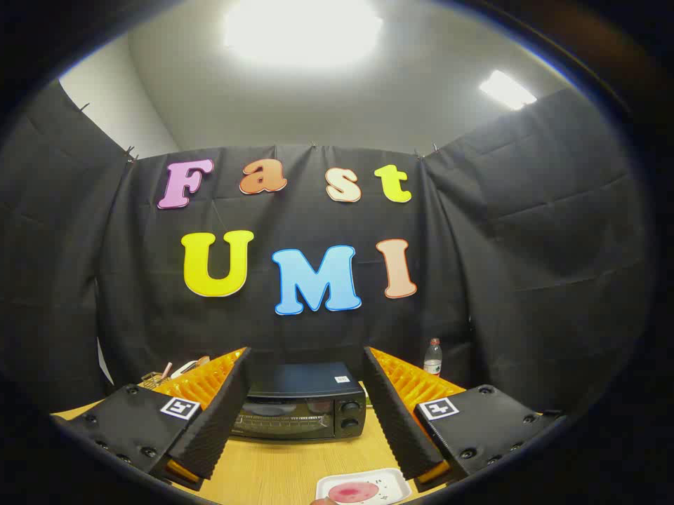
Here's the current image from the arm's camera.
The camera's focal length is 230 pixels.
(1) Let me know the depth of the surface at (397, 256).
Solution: About 103.9 centimeters
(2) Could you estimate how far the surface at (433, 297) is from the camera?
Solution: About 100.4 centimeters
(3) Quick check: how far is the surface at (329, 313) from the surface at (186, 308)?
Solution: About 58.1 centimeters
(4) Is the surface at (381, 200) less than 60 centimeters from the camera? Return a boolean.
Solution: False
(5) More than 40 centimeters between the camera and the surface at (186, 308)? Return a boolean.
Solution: True
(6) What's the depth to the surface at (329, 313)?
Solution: About 88.0 centimeters
